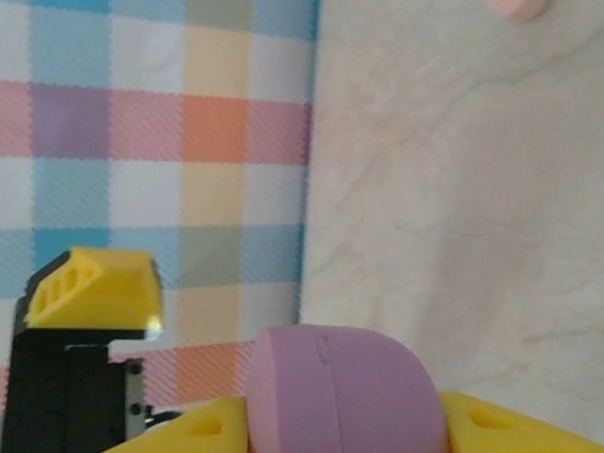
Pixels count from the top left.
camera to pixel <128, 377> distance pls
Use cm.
28.3 centimeters

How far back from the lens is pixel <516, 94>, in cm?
39.7 centimeters

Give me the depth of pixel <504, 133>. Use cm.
41.1 centimeters

